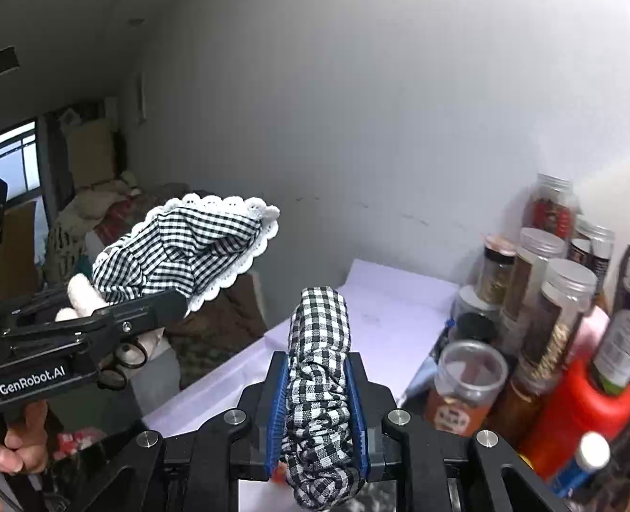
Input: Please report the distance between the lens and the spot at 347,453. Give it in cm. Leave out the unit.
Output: 8.1
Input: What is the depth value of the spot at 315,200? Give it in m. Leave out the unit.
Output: 0.677
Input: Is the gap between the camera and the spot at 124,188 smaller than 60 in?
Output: no
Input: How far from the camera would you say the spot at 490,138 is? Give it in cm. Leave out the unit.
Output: 36.2
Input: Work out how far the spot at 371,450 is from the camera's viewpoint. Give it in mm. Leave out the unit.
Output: 64
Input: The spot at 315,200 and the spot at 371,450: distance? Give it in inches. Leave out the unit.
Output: 25.2
